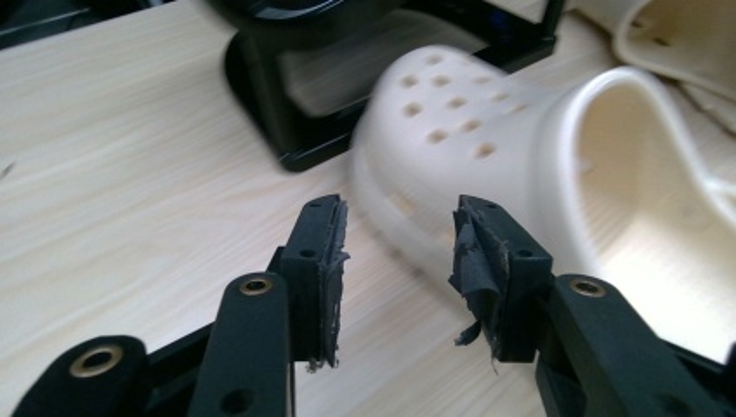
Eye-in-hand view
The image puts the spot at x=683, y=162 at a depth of 145 millimetres.
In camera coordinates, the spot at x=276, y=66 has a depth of 203 millimetres.
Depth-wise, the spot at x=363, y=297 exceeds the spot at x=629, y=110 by 45 millimetres.
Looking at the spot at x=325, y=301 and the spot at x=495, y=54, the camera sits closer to the spot at x=325, y=301.
